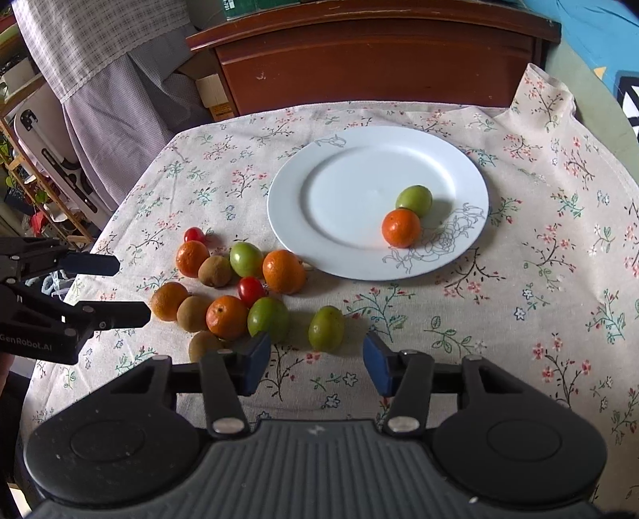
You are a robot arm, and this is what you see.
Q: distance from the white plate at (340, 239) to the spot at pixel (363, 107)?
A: 23 centimeters
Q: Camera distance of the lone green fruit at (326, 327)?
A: 18 centimeters
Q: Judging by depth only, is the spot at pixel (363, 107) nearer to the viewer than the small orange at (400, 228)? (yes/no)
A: No
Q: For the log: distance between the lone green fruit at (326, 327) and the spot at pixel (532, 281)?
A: 16 centimeters
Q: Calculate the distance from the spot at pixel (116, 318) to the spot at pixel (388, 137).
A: 31 centimeters
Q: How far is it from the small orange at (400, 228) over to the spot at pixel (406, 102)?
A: 24 centimeters
